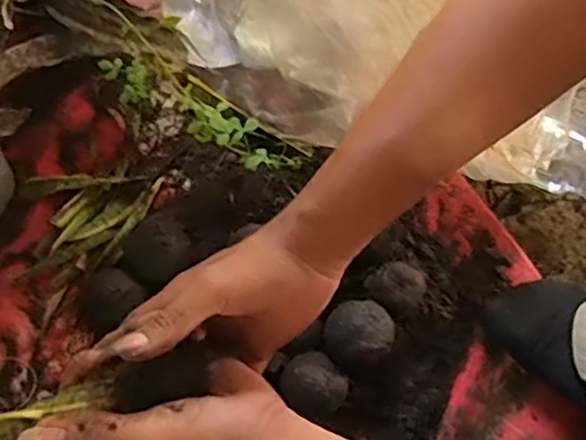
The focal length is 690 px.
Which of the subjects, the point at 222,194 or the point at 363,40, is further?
the point at 222,194

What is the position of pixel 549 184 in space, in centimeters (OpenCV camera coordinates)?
(25.6, -3.5, 68.9)

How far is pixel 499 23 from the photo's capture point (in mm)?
289

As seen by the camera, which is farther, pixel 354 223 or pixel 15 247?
pixel 15 247

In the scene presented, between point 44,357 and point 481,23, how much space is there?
20.84 inches

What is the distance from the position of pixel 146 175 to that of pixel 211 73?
13.0 cm

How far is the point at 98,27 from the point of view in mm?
652

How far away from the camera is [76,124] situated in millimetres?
723

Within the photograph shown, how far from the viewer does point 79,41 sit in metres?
0.674

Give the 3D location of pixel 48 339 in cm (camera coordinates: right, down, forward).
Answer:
(-23.7, 11.6, 66.3)

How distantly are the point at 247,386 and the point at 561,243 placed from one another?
0.426 meters

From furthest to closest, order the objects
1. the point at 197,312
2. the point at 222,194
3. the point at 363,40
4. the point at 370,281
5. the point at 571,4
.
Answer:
the point at 222,194 > the point at 370,281 > the point at 363,40 > the point at 197,312 > the point at 571,4

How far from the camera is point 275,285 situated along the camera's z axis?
1.189 feet

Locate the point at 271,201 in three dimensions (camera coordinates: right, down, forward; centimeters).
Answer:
(-2.1, -1.8, 67.7)

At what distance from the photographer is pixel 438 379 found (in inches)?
25.01

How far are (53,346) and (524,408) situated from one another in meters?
0.446

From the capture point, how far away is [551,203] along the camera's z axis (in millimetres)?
700

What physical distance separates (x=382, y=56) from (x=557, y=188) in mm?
258

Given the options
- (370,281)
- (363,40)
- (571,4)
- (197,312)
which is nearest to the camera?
(571,4)

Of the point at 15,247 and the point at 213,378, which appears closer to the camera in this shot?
the point at 213,378

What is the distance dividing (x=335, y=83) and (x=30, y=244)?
1.122 ft

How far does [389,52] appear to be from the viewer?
0.538 metres

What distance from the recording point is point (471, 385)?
0.633m
